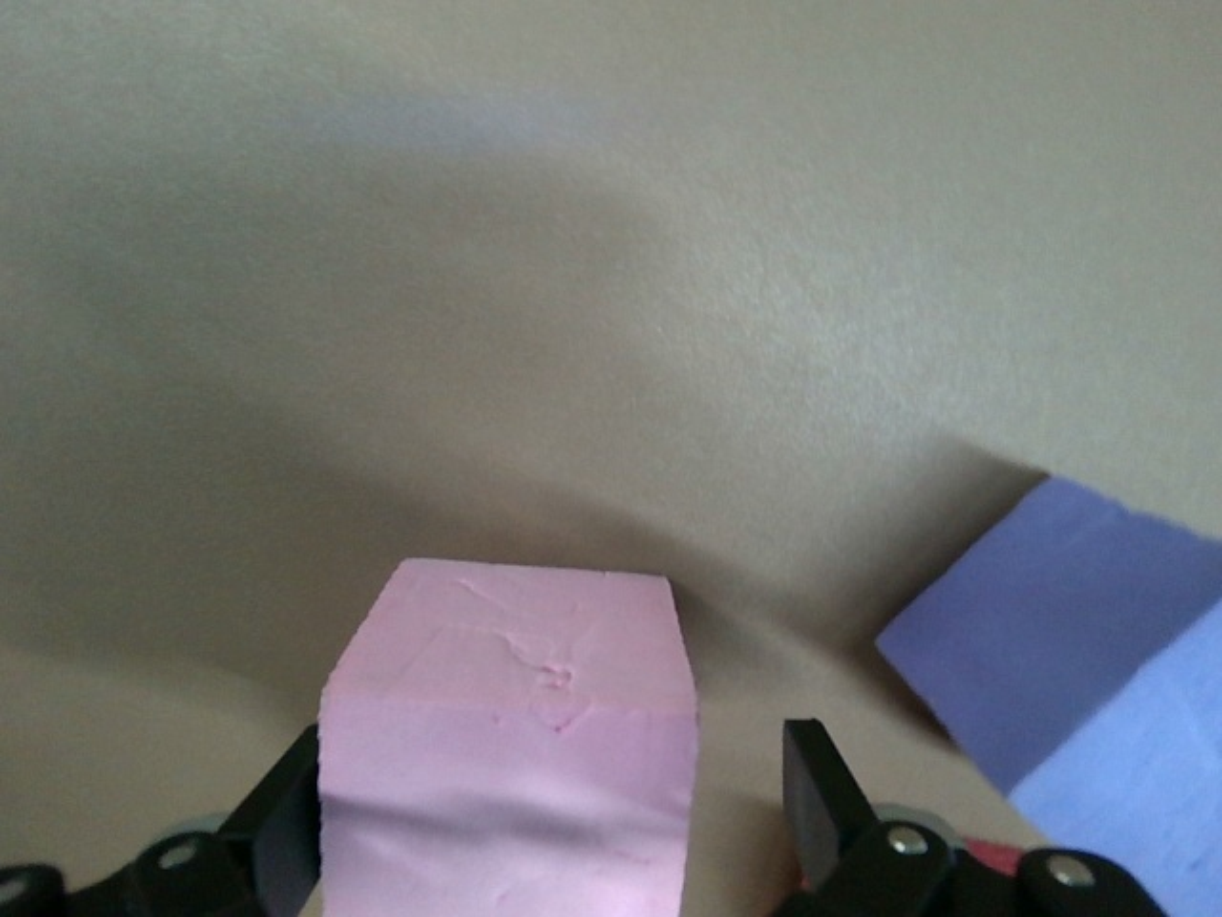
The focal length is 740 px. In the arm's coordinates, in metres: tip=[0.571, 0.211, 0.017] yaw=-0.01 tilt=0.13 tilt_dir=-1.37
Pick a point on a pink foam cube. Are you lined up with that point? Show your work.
Pink foam cube: pixel (506, 738)
Spot straight below the gripper: (566, 730)
Offset right in the image ≈ -0.008 m
Offset up in the image ≈ 0.025 m
Image right, in the arm's axes = (cos(yaw), sin(yaw)) = (cos(-0.01), sin(-0.01)) = (1.000, -0.010)
Image up, in the arm's axes = (-sin(yaw), cos(yaw)) = (0.010, 1.000)
Move = offset right · image right + offset up · image up = -0.008 · (1.000, -0.010) + 0.025 · (0.010, 1.000) = (-0.008, 0.025) m
Goal = tip + move = (0.571, 0.211) + (-0.008, 0.025) = (0.563, 0.236) m
Distance to move = √((-0.008)² + 0.025²) = 0.026 m
Lined up (within 0.02 m)? 0.026 ≥ 0.02, so no
